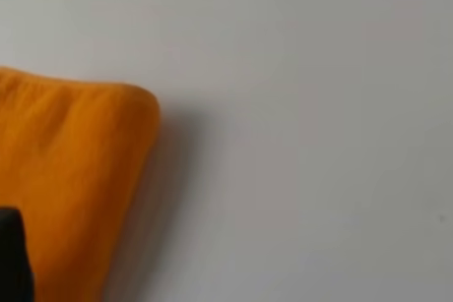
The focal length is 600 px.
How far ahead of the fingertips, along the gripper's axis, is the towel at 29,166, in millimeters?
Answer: Looks like 273 millimeters.
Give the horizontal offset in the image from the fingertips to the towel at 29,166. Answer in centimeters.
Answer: Around 14.2 centimeters to the left.
